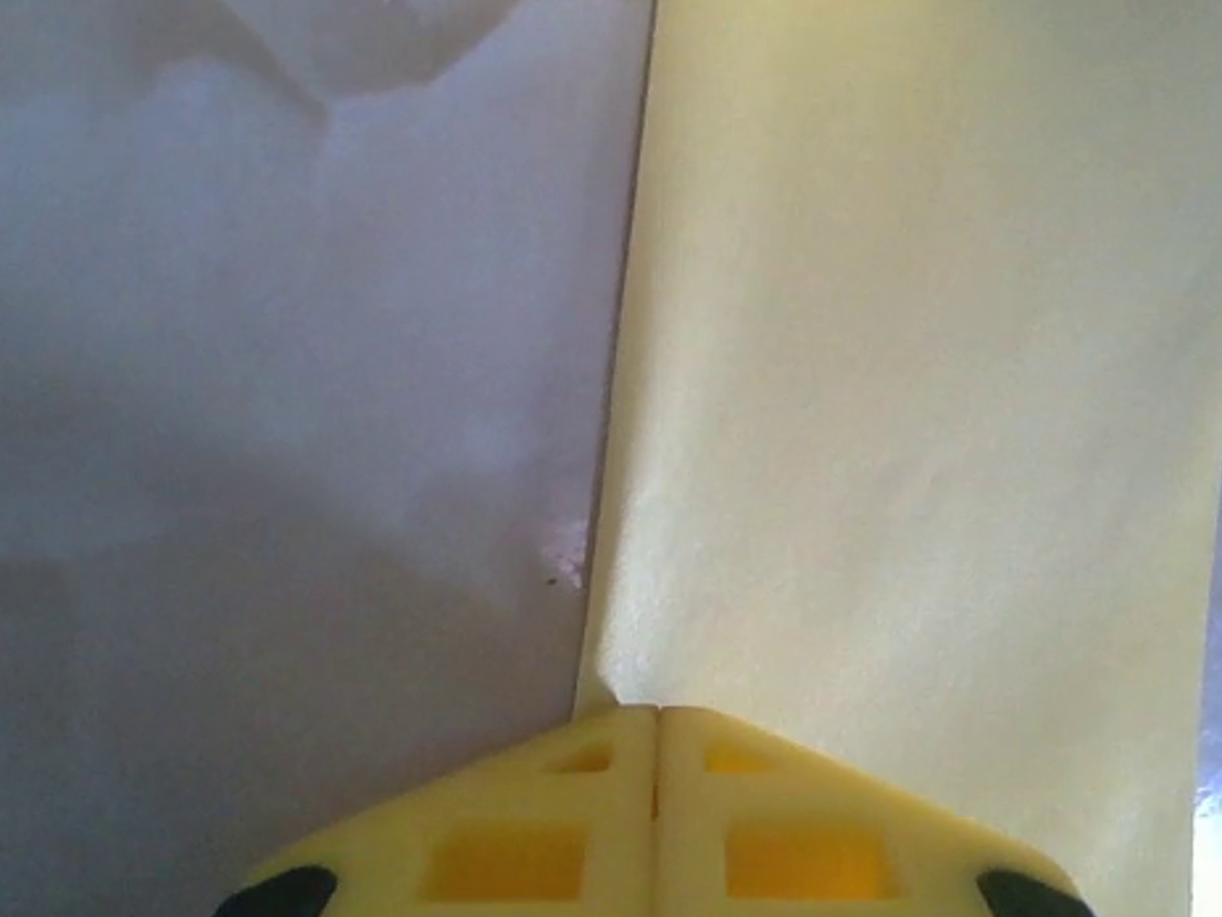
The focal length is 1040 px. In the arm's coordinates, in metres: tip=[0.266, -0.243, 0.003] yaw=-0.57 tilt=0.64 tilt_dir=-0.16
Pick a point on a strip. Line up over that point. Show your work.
Strip: at (952, 346)
Going straight down, the gripper lands at: (652, 761)
Error right in the picture ≈ 0.029 m
Error up in the picture ≈ 0.036 m
Picture right, in the arm's axes = (cos(yaw), sin(yaw)) = (cos(-0.57), sin(-0.57)) = (0.842, -0.540)
Picture up, in the arm's axes = (-sin(yaw), cos(yaw)) = (0.540, 0.842)
Move = error right · picture right + error up · picture up = 0.029 · (0.842, -0.540) + 0.036 · (0.540, 0.842) = (0.044, 0.015) m
Target = tip + move = (0.266, -0.243) + (0.044, 0.015) = (0.310, -0.228) m
Distance to move = √(0.044² + 0.015²) = 0.046 m
Already lined up (within 0.02 m)? 0.046 ≥ 0.02, so no
